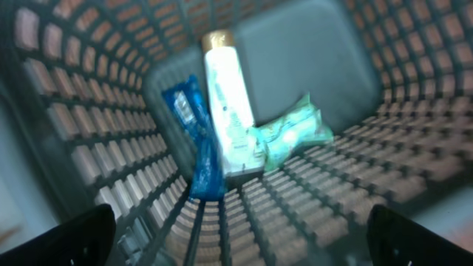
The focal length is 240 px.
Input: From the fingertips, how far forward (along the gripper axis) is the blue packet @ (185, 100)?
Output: 265 mm.
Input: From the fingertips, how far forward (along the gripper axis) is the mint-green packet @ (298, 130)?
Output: 242 mm.
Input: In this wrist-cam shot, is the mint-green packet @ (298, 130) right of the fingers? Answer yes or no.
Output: Yes.
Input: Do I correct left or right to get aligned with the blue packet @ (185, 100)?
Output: Left.
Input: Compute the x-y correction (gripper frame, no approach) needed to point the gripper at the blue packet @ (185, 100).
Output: Left: 76 mm and down: 39 mm.
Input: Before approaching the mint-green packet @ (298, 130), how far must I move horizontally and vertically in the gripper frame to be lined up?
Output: Right: 88 mm and down: 76 mm.
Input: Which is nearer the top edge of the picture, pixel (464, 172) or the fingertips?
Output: Pixel (464, 172).
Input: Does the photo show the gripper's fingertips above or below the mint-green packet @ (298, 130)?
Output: Below.
